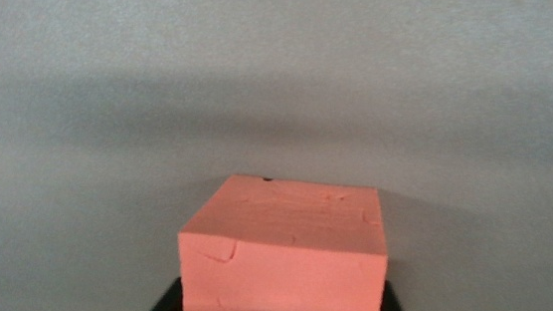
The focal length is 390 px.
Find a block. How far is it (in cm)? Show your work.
Location: (282, 257)
Opposite edges: (183, 286), (382, 286)
Size in pixels = 382 - 183 = 199 px
True size ≈ 5.8 cm
Distance = focal length * true size / size in pixels = 390 * 5.8 / 199 = 11.4 cm
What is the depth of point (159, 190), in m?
0.169
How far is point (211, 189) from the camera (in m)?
0.166
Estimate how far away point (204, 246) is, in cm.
11.0
